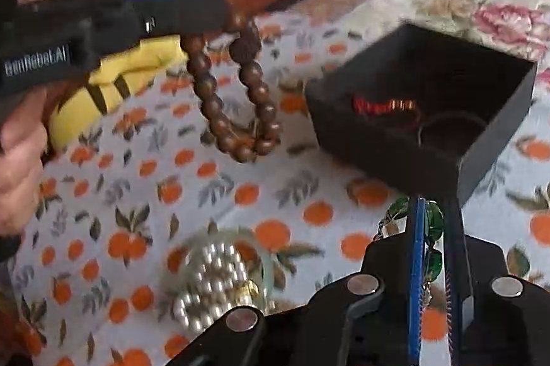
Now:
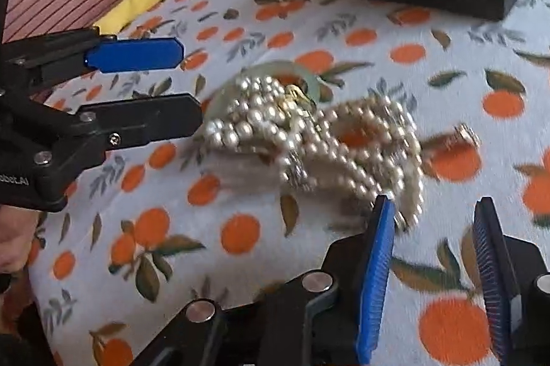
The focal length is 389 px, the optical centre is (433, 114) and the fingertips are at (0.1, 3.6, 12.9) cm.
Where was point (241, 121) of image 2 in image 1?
[205, 300]
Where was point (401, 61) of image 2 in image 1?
[350, 255]
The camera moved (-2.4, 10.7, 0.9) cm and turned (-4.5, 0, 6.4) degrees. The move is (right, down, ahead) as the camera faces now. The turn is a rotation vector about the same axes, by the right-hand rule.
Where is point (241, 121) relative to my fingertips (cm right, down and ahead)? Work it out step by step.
In image 1: (205, 300)
Lens distortion: too large to triangulate
Depth by eye ≈ 17.0 cm
Right of the camera ≈ -9.2 cm
Down from the camera ≈ 0.3 cm
Offset = (right, down, depth) − fingertips = (-9.2, 0.3, 17.0) − (0.1, 3.6, 12.9) = (-9.3, -3.3, 4.1) cm
Between the fingers? no
